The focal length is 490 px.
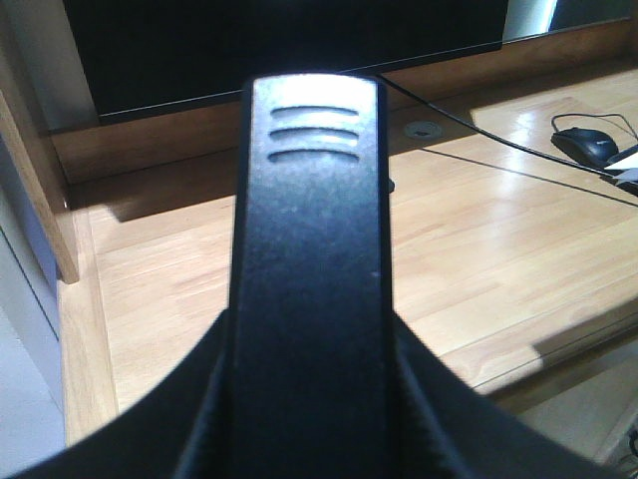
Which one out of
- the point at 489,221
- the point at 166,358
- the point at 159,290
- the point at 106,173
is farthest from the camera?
the point at 106,173

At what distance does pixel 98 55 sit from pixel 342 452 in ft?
1.689

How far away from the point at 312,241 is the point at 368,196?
0.049ft

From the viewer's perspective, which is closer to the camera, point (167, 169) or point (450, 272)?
point (450, 272)

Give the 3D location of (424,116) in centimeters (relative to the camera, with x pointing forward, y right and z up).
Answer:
(87.4, 21.2, 18.7)

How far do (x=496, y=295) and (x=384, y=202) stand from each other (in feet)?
1.567

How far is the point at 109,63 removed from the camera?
498 mm

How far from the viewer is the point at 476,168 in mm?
739

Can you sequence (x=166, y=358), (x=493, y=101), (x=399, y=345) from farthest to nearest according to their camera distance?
1. (x=493, y=101)
2. (x=166, y=358)
3. (x=399, y=345)

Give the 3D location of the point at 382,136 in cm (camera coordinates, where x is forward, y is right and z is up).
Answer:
(10.5, 1.7, 1.8)

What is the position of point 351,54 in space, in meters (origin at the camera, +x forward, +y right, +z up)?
(0.591, 0.056, 0.201)

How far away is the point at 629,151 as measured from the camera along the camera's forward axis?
2.320ft

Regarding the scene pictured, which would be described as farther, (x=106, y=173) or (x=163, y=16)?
(x=106, y=173)

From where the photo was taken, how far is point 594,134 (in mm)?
746

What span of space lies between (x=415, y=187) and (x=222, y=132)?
1.004ft

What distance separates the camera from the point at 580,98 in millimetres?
914

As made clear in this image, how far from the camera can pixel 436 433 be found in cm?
6.6

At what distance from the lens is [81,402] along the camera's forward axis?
17.25 inches

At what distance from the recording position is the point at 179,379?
0.081 m

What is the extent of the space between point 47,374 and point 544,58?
101.9cm

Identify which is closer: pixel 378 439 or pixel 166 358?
pixel 378 439

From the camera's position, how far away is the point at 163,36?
1.650 feet

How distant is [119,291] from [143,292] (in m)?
0.027
